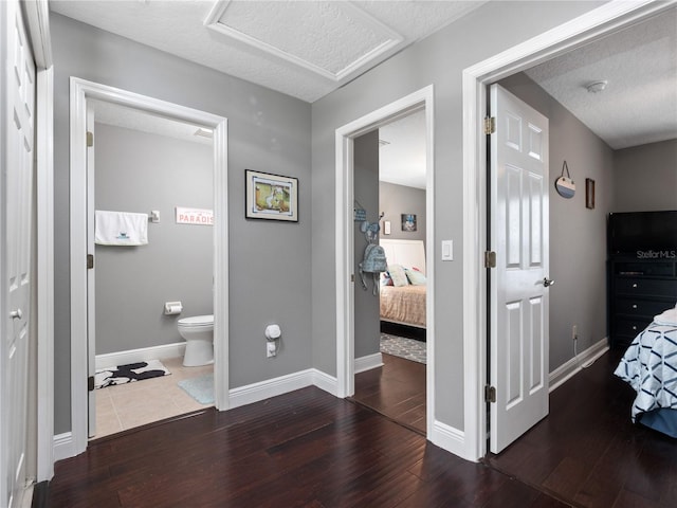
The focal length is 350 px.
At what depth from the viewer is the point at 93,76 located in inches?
81.1

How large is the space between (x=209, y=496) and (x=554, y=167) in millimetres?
3373

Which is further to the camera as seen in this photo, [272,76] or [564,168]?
[564,168]

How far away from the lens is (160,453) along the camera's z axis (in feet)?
6.53

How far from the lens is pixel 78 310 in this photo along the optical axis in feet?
6.53

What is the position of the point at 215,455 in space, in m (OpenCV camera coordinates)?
(-0.70, 1.14, 1.97)

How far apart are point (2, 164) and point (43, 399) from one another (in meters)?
1.41

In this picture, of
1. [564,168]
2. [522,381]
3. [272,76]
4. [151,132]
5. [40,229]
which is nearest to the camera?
[40,229]

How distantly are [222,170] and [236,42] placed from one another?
83cm

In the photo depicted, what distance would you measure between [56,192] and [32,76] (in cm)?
58

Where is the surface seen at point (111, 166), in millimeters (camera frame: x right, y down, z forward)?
(-2312, -889, 3561)

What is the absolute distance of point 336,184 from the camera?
9.18ft

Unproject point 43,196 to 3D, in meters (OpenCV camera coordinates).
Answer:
(-1.51, -0.29, 1.79)

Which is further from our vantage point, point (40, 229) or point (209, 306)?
point (209, 306)

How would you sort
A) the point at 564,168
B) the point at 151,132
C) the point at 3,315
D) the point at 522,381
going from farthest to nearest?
1. the point at 151,132
2. the point at 564,168
3. the point at 522,381
4. the point at 3,315

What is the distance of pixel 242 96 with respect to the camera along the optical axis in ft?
8.78

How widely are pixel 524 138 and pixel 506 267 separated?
839mm

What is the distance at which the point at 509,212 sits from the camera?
2041mm

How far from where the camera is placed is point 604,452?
1998 mm

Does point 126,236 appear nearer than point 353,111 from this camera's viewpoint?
No

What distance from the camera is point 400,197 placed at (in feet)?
21.9

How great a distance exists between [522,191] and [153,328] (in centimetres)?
373

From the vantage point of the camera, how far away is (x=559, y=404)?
2633mm
